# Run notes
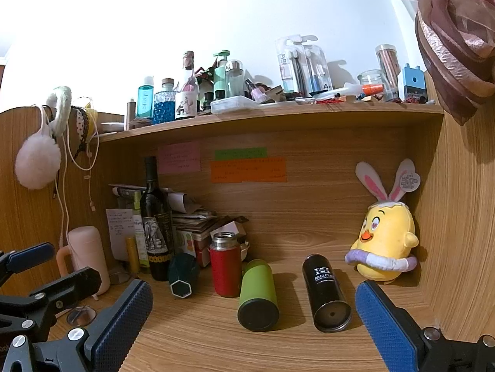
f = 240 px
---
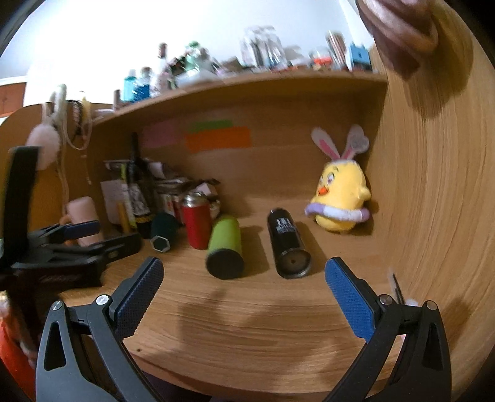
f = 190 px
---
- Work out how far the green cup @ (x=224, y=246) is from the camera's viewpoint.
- 314mm.
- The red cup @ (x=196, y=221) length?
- It measures roughly 132mm.
